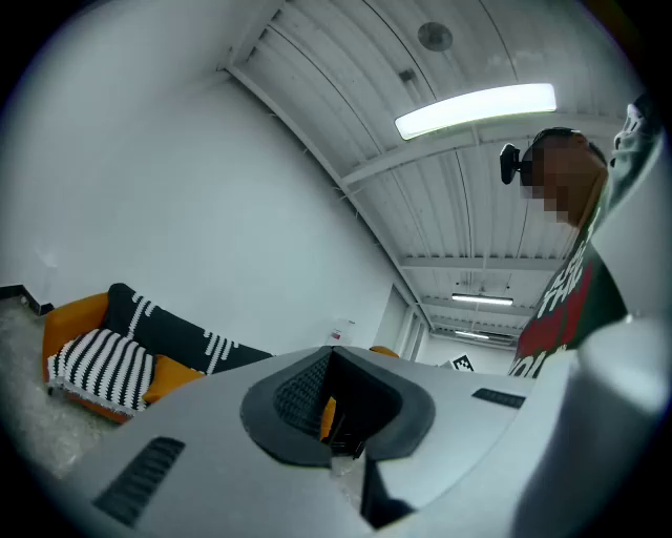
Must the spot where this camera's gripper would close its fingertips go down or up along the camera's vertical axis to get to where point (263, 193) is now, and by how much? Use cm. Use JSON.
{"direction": "up", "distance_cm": 67.3}

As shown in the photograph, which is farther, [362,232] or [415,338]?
[415,338]

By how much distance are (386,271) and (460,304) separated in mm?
1947

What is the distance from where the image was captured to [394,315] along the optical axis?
2903 mm

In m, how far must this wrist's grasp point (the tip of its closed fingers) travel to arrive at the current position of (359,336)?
2.122

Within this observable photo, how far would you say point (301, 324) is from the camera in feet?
4.751

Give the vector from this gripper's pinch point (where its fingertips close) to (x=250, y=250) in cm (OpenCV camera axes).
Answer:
(-64.1, -19.6, 102.8)

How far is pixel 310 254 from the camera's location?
1.497 m

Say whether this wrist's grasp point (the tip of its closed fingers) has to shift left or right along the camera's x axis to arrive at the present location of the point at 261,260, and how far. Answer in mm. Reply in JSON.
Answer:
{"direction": "left", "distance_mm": 570}

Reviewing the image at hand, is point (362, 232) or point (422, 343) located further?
point (422, 343)

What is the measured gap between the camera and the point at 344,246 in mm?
1799

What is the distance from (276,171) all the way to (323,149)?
521 mm

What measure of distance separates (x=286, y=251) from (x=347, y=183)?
0.944 m

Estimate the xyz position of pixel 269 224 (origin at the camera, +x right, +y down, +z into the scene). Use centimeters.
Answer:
(-52.0, -36.8, 122.7)

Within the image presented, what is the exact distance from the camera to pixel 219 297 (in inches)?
39.19

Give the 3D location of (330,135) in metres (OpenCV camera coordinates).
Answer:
(-0.024, -1.308, 1.276)

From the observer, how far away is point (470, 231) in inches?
57.49

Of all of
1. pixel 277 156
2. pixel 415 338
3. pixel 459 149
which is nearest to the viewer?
pixel 459 149

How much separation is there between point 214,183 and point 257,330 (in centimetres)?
118.2

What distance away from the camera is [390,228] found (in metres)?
2.056

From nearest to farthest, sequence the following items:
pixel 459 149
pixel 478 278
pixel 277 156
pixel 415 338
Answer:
pixel 459 149, pixel 277 156, pixel 478 278, pixel 415 338

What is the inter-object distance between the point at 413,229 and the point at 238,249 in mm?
1946

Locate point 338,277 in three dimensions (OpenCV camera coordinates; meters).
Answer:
(0.064, 0.098, 1.742)

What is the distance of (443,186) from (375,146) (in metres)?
0.750

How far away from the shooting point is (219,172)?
3.051 ft

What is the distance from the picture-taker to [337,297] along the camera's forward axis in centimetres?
174.3

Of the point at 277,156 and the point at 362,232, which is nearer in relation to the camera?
the point at 277,156
